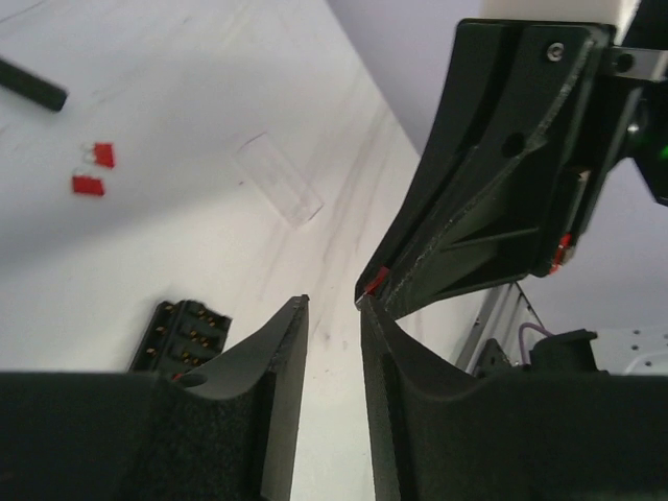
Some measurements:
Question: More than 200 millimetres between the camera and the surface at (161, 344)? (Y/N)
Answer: Y

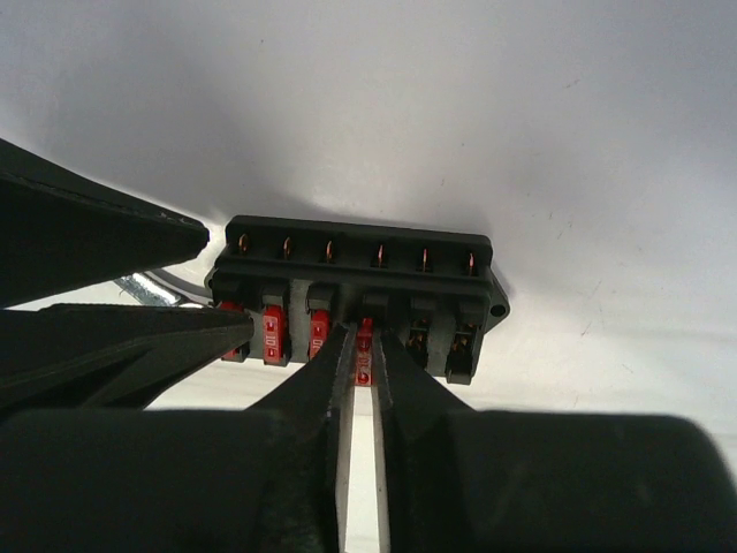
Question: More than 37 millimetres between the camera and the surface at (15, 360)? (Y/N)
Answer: Y

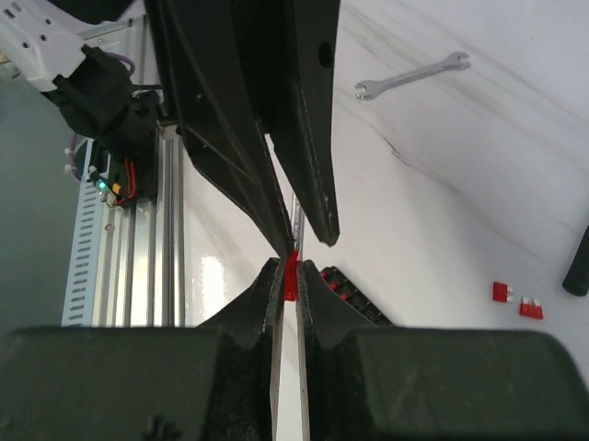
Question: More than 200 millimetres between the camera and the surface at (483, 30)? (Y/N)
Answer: Y

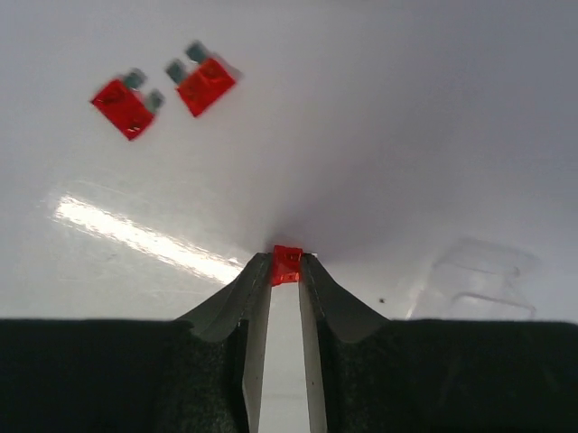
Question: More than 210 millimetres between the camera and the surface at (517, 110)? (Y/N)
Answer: N

